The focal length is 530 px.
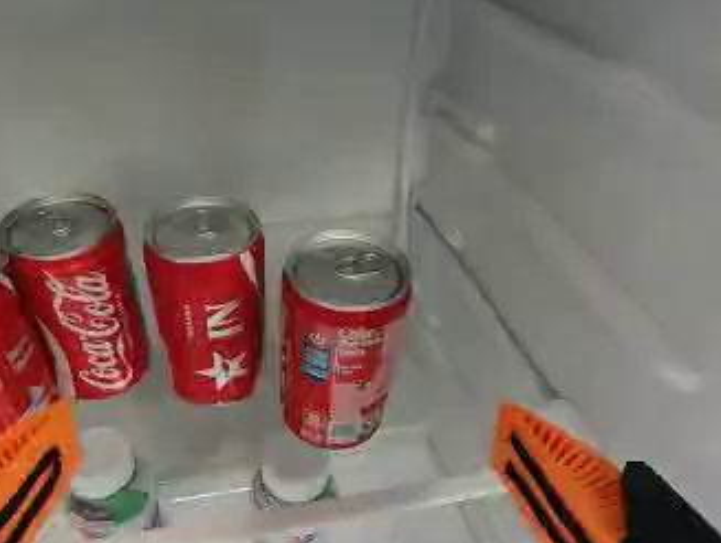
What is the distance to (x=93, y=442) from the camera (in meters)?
0.284

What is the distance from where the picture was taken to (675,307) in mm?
240

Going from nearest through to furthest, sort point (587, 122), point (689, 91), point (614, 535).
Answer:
point (614, 535) → point (689, 91) → point (587, 122)

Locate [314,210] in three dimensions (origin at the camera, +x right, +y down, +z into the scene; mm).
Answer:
(-42, -51, 459)

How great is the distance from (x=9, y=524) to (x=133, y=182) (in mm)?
315

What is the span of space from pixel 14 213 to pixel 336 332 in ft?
0.539

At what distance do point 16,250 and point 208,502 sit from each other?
273 millimetres

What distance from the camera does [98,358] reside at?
0.253m

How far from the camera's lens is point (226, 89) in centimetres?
37.8

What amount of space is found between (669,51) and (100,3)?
31.1cm

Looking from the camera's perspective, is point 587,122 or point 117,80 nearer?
point 587,122

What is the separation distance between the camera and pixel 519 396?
0.345 m

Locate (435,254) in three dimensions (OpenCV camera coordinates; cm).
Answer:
(5.8, -1.2, 44.2)

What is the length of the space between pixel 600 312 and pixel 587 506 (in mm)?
164

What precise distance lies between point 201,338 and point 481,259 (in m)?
0.216

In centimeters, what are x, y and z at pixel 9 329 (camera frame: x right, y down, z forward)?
(-15.0, 2.5, 20.6)

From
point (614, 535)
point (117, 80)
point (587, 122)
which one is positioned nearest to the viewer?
point (614, 535)

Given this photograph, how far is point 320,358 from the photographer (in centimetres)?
22.9

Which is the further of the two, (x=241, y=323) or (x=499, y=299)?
(x=499, y=299)

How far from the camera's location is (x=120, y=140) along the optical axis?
0.372 m

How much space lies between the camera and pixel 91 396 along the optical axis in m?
0.268

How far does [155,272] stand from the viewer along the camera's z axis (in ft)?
0.755

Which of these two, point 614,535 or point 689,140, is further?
point 689,140
